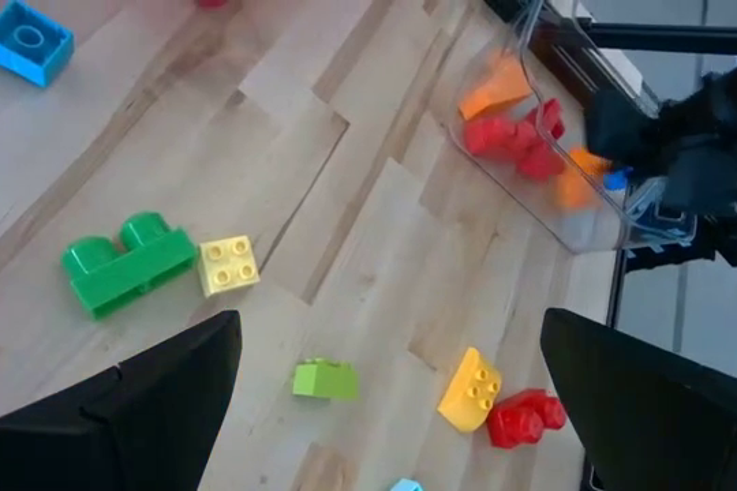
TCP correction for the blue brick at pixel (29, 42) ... Left by 197mm, up by 81mm
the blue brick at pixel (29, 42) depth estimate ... 250mm
